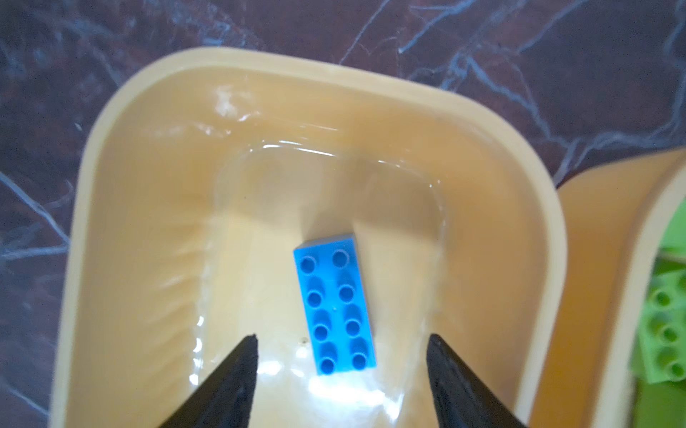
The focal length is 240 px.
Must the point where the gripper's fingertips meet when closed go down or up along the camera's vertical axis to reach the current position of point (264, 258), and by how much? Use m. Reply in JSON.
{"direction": "up", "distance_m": 0.025}

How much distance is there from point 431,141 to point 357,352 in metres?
0.10

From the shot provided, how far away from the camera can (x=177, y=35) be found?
5.73 inches

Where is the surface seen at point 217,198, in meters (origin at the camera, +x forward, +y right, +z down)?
(0.141, -0.073, -0.008)

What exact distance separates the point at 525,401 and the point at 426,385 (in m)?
0.07

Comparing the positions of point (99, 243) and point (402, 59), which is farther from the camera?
point (402, 59)

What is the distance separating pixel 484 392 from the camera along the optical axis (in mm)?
65

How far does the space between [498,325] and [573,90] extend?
12.8 cm

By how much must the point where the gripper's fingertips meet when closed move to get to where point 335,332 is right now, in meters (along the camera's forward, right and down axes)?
(0.029, -0.003, 0.006)

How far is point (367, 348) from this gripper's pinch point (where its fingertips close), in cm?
3.4

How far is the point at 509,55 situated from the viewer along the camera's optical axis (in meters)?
0.13

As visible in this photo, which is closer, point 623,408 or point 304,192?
point 623,408

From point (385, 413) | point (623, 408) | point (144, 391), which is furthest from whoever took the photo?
point (385, 413)

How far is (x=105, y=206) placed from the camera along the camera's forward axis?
0.09 meters

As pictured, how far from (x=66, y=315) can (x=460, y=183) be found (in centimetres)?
16.2

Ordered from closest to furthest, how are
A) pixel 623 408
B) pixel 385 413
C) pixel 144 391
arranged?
pixel 623 408, pixel 144 391, pixel 385 413

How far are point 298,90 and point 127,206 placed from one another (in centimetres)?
8.1

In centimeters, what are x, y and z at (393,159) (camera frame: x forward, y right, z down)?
(12.9, 2.7, -2.7)

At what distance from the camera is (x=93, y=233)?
3.41 inches

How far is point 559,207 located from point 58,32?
0.28m

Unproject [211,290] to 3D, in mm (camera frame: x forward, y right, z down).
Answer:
(147, -80, 44)

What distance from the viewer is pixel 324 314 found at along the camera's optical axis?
12.3 centimetres

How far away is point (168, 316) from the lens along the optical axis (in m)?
0.13

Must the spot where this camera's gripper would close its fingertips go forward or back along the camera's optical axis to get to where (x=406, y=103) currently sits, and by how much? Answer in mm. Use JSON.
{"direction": "back", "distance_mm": 18}

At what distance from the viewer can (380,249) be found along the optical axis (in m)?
0.14

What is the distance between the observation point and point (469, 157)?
88 millimetres
